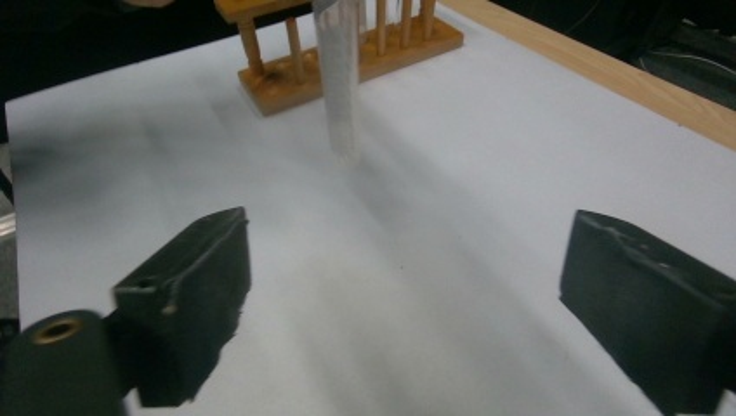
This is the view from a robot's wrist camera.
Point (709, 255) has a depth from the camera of twenty-four centimetres.
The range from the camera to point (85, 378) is five centimetres.
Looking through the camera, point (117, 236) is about twenty-seven centimetres away.
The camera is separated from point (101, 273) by twenty-five centimetres.
